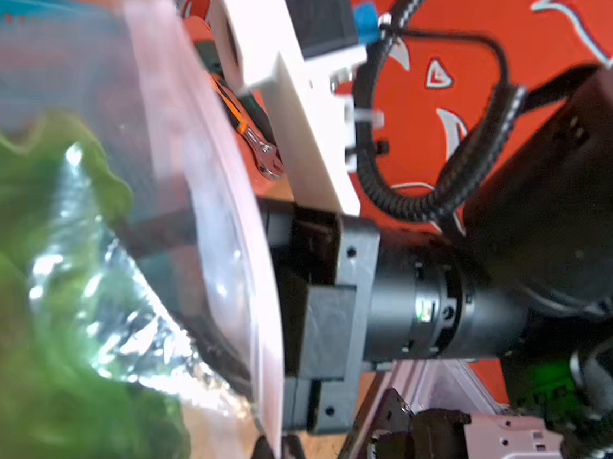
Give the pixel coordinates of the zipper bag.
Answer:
(201, 158)

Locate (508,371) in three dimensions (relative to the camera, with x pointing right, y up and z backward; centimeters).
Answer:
(9.3, -6.3, -17.6)

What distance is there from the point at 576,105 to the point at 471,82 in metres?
0.467

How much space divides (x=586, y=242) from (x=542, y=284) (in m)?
0.021

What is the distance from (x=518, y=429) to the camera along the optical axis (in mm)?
389

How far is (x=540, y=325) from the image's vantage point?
0.546ft

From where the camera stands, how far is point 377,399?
543 millimetres

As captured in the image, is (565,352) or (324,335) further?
(565,352)

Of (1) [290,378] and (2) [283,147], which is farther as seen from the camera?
(2) [283,147]

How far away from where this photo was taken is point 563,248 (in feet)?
0.454

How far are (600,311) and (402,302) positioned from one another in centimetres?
7.3

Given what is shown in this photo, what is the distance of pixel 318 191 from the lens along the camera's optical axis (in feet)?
0.474

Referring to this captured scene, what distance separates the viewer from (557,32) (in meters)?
0.489

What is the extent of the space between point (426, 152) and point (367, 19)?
51.1 centimetres

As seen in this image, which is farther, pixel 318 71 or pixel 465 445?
pixel 465 445

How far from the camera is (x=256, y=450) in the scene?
0.082 m

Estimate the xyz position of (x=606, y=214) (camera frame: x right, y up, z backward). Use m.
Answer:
(0.098, 0.004, -0.129)

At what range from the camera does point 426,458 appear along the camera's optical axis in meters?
0.419
